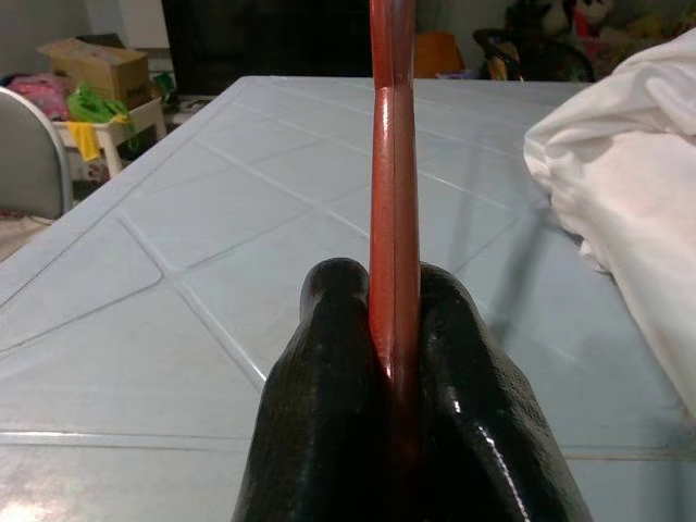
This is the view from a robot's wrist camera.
### need distance the point at (486, 139) to the bar at (394, 195)
Give it in mm. Roughly is fine. Don't use digits.
Four hundred twenty-two millimetres

### Of the bar at (394, 195) and the point at (177, 363), which sits deeper in the scene?
The point at (177, 363)

### Are the camera and the point at (207, 422) separated by more than 300 millimetres? Reply YES or NO.
NO

### Camera distance of the point at (671, 82), in mm? Roughly is fine. Don't use digits.
Two hundred thirty-six millimetres

### depth of the point at (639, 440)
Give it in mm. Roughly is fine. Don't use digits.
One hundred fifty-two millimetres

### Find the depth of the point at (486, 139). Give it in mm. Roughly is fine. Don't use digits.
Four hundred sixty millimetres

